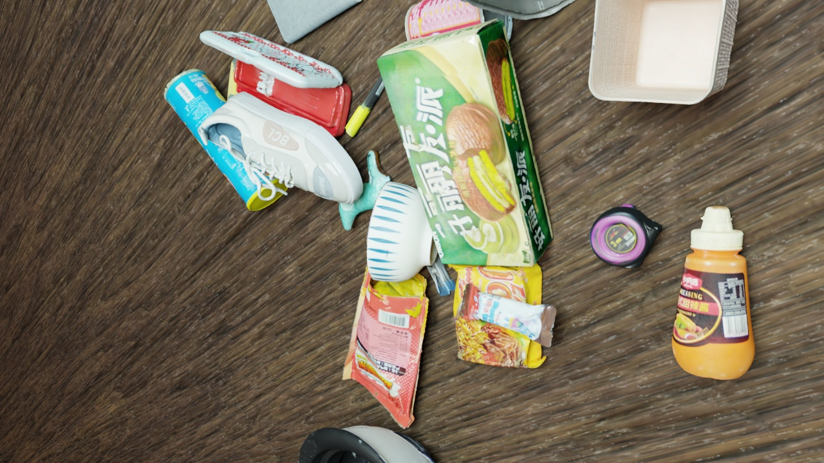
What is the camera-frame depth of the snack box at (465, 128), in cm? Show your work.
Edges: (439, 34), (494, 265)
True size across the line of sight ≈ 24.2 cm
Size in pixels = √((494 − 439)² + (265 − 34)²) = 237 px
Focal length ≈ 590 px
Distance from the camera = focal length × true size ÷ size in pixels = 590 × 24.2 ÷ 237 = 60.2 cm
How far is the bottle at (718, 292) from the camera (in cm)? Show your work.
Edges: (714, 205), (713, 379)
True size across the line of sight ≈ 15.4 cm
Size in pixels = √((714 − 713)² + (379 − 205)²) = 174 px
Distance from the camera = focal length × true size ÷ size in pixels = 590 × 15.4 ÷ 174 = 52.2 cm
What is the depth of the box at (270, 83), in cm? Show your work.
Edges: (200, 39), (351, 98)
True size across the line of sight ≈ 20.9 cm
Size in pixels = √((351 − 200)² + (98 − 39)²) = 162 px
Distance from the camera = focal length × true size ÷ size in pixels = 590 × 20.9 ÷ 162 = 76.1 cm
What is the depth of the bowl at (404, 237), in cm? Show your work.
Edges: (396, 182), (396, 282)
True size across the line of sight ≈ 11.5 cm
Size in pixels = 282 − 182 = 100 px
Distance from the camera = focal length × true size ÷ size in pixels = 590 × 11.5 ÷ 100 = 67.8 cm
